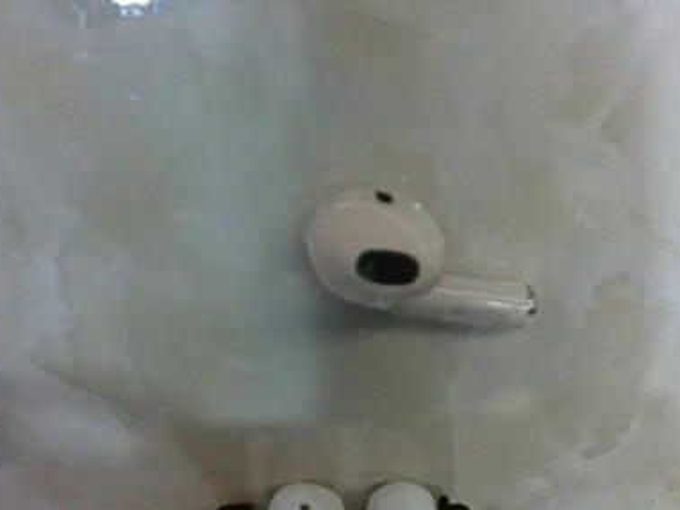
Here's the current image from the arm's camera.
**Question:** Let me know whether point (343,106) is farther from the camera than 0.1 m. (Y/N)
**Answer:** N

**Question:** What's the range from the camera to point (231,98)? (in m)
**Answer:** 0.068

**Question:** Quick one: point (566,482) or point (484,116), which is farther out from the camera?
**Answer:** point (566,482)

**Question:** Estimate the distance between the camera and point (181,284). (in m)
**Answer:** 0.077

**Question:** For this image, determine the depth of point (407,8). (in m)
**Answer:** 0.065

**Question:** Based on this photo, what's the distance between point (222,40) and point (566,482)? (in m)
**Answer:** 0.090

**Question:** What distance separates point (181,284) from point (343,106)? (in m)
**Answer:** 0.031

